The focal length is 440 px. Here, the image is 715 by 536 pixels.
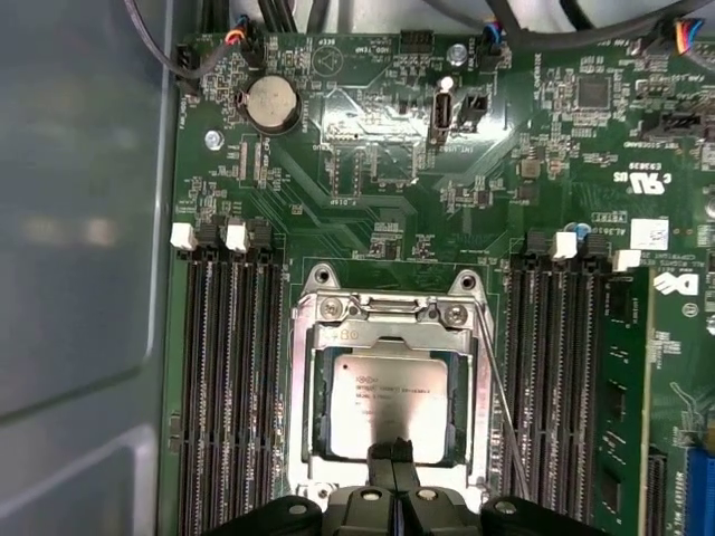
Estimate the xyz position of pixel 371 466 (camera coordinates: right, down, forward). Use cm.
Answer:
(0.5, 5.7, 13.1)

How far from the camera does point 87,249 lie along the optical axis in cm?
13.3

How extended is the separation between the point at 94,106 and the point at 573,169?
166 mm

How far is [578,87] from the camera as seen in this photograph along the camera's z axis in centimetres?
16.6

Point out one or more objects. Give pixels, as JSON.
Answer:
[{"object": "big window", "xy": [390, 332]}]

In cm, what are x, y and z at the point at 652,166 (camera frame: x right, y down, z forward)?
(11.1, -4.0, 16.4)

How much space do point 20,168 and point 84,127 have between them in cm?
2.8

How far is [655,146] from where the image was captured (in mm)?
164

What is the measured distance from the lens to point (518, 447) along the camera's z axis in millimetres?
165

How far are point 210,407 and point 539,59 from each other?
0.18 m

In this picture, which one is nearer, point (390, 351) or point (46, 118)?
point (46, 118)

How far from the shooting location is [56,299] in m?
0.12

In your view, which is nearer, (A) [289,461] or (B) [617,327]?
(B) [617,327]

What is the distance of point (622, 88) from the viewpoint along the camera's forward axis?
165mm

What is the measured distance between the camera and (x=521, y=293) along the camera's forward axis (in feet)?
0.54

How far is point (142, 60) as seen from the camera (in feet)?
0.52

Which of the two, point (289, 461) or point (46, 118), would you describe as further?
point (289, 461)

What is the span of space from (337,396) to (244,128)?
0.11m
